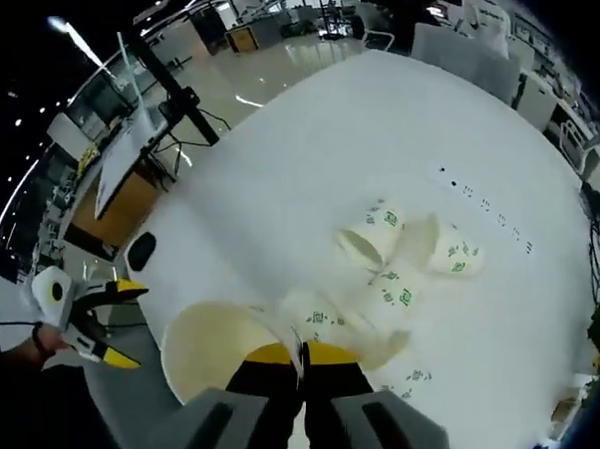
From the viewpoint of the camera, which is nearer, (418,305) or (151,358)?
(418,305)

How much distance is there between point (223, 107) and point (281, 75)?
2.603ft

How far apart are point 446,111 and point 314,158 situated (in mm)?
379

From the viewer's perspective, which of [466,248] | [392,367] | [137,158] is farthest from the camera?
[137,158]

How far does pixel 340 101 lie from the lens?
449mm

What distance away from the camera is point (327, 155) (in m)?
0.370

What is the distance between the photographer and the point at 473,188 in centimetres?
27.4

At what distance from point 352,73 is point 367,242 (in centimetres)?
58.4

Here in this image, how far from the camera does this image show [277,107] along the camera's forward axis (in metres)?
0.494

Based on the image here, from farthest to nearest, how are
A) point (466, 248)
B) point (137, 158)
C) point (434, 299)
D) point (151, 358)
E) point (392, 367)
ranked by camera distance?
1. point (137, 158)
2. point (151, 358)
3. point (434, 299)
4. point (466, 248)
5. point (392, 367)

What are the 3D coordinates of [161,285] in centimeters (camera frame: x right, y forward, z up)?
(-27.0, 33.2, -11.4)

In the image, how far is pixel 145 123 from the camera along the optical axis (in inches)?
14.01

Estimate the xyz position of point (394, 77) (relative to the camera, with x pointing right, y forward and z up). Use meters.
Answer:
(0.287, 0.478, 0.460)

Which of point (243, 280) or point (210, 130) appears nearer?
point (243, 280)

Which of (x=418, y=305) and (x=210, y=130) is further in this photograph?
(x=210, y=130)

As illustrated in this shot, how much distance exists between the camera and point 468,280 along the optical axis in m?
0.219

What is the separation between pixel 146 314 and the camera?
12.32 inches

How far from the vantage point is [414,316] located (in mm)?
222

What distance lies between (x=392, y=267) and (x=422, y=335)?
0.109 metres

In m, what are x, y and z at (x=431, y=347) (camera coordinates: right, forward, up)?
(0.171, 0.196, -0.156)

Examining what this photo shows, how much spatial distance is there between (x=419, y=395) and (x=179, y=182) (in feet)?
1.975

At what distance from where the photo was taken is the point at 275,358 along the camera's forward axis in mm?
83

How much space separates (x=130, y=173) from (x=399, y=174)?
1.684ft
